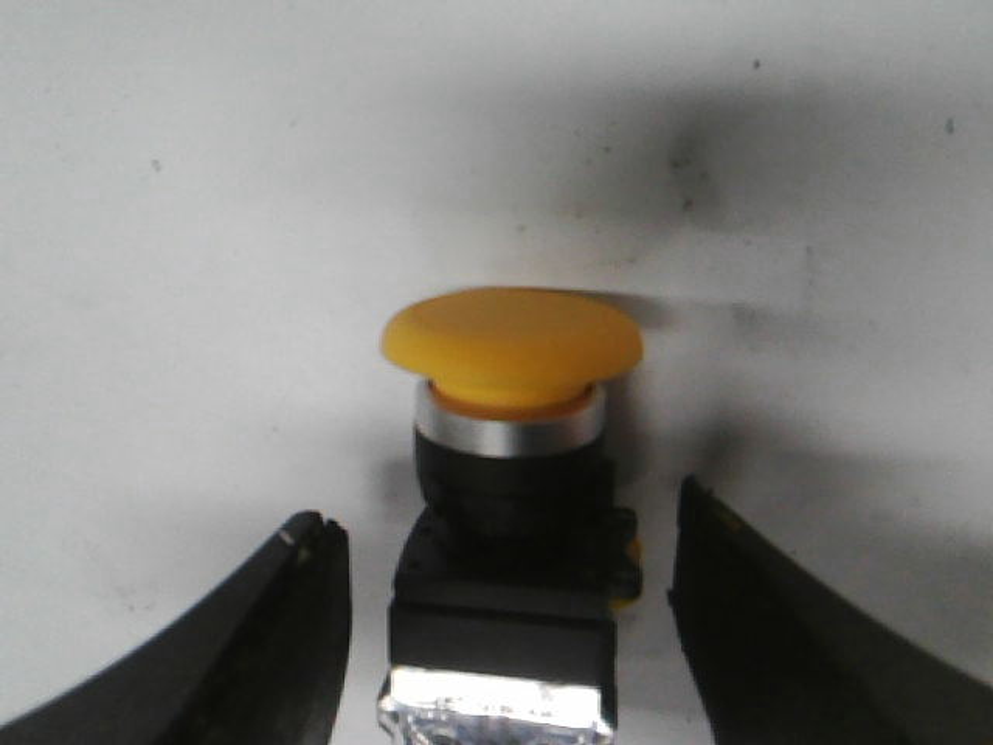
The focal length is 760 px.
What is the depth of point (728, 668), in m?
0.093
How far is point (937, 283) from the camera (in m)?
0.122
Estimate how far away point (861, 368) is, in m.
0.127
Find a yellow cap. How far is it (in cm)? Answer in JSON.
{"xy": [505, 353], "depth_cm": 10.3}
